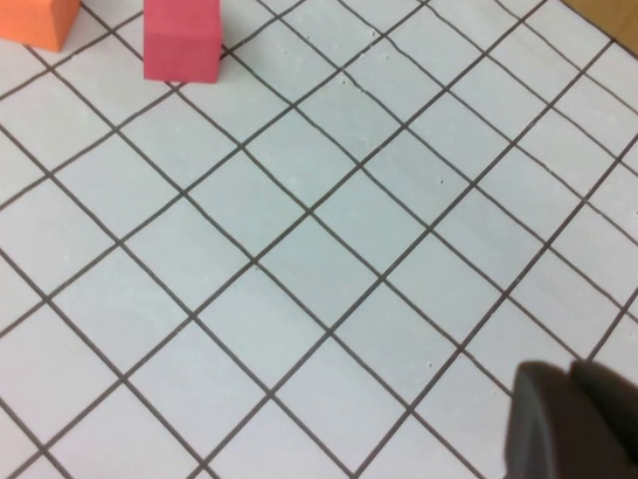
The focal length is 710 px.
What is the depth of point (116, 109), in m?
0.359
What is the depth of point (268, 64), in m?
0.390
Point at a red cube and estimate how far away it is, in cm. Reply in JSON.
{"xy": [181, 11], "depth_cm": 35.1}
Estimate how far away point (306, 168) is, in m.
0.363
